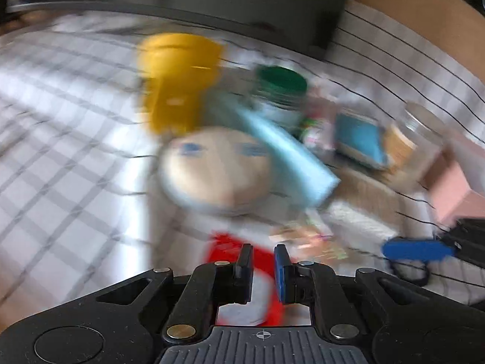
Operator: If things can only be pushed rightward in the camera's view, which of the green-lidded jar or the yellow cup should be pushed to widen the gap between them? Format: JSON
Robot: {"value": "the green-lidded jar"}
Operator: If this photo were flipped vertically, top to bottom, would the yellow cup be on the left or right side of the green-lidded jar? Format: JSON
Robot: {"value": "left"}
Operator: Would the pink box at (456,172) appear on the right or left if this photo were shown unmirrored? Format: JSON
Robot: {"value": "right"}
